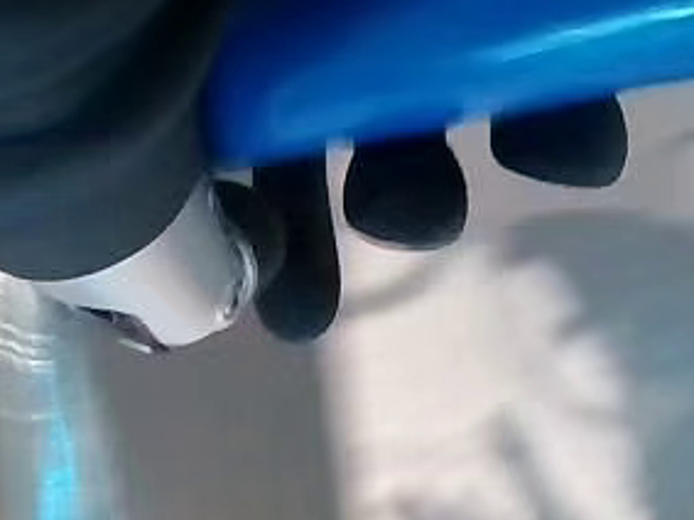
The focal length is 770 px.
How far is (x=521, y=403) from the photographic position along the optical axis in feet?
1.79

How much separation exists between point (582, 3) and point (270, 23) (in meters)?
0.03

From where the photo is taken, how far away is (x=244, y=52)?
9.1 cm

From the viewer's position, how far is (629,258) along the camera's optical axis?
0.51 m

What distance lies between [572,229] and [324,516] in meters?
0.29

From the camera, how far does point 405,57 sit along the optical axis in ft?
0.29

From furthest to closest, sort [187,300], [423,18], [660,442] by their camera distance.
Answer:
[660,442]
[187,300]
[423,18]

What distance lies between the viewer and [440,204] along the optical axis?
0.13m

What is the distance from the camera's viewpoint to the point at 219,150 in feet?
0.32

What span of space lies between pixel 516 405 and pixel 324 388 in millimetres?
149

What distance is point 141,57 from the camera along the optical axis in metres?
0.07

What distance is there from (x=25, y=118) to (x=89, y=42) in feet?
0.04

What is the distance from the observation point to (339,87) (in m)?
0.09

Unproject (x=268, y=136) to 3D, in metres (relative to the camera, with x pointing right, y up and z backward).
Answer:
(-0.010, 0.016, -0.098)

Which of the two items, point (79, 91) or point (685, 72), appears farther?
point (685, 72)

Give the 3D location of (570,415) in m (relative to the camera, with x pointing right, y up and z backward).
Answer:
(0.148, -0.103, -0.529)

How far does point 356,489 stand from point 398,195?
1.667 ft

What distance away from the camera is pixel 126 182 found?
7.8 cm

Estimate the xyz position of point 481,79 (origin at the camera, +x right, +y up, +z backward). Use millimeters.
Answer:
(16, 21, -91)

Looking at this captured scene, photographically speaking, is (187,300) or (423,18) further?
(187,300)

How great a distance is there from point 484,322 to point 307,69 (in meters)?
0.48

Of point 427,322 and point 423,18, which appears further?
point 427,322

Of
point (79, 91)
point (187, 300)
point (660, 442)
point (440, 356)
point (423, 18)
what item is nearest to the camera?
point (79, 91)
